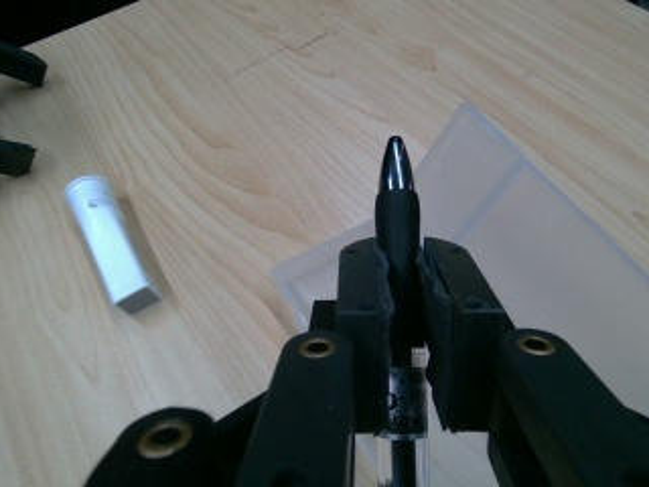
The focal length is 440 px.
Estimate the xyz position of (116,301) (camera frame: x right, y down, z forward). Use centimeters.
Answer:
(-10.4, 2.9, 23.2)

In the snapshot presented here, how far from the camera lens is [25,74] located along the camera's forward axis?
0.354 m

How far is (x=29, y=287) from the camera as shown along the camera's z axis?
0.874 ft

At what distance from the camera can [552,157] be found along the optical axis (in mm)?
272

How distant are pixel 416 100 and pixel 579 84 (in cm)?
11.9

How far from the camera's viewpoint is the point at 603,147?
0.890ft

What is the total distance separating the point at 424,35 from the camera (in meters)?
0.351

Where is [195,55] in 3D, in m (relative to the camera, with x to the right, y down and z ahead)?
(-0.103, -0.153, 0.368)

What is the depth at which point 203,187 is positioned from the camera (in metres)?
0.291

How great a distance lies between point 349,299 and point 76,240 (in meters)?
0.255

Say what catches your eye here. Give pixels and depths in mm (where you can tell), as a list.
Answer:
- clear plastic tray (544,254)
- black pen (398,218): 97 mm

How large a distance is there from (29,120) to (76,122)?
0.038m

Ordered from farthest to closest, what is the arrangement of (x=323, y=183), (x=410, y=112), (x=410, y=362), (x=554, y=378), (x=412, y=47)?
(x=412, y=47) > (x=410, y=112) > (x=323, y=183) > (x=410, y=362) > (x=554, y=378)

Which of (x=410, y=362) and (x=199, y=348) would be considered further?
(x=199, y=348)

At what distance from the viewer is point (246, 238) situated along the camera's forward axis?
26.7cm

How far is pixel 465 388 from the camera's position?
0.243ft

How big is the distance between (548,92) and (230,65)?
24.3 cm

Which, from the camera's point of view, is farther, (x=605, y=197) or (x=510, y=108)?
(x=510, y=108)
